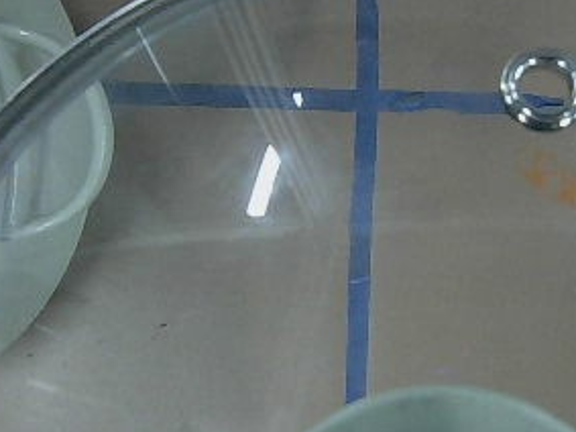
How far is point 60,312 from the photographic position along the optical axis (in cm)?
46.2

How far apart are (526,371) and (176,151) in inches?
7.59

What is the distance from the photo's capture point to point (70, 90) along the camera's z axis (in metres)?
0.202

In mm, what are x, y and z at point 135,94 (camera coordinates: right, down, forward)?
(-65, -51, 412)

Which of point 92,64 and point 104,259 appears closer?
point 92,64

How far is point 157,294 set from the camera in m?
0.454

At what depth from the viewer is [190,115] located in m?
0.416

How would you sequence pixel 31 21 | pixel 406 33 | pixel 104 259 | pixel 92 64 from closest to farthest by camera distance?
pixel 92 64 < pixel 31 21 < pixel 406 33 < pixel 104 259

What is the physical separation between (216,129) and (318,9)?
70 millimetres

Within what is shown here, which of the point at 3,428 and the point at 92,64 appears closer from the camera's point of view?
the point at 92,64

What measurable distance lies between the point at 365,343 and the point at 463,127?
11.2 cm

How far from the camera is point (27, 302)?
42.4 centimetres

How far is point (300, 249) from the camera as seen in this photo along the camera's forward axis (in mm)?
444

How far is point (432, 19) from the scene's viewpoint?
0.414m

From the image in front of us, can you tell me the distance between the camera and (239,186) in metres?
0.434

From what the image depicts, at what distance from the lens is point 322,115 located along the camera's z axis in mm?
433

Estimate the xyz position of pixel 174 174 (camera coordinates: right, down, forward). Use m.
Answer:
(-0.050, -0.018, 0.428)

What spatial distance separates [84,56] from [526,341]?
11.87 inches

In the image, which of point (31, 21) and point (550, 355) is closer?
point (31, 21)

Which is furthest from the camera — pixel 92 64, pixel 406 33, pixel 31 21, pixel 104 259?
pixel 104 259

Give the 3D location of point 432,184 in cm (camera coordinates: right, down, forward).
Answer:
(6.7, -1.5, 43.4)

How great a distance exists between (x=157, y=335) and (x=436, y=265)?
13.7cm

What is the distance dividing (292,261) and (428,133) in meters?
0.087
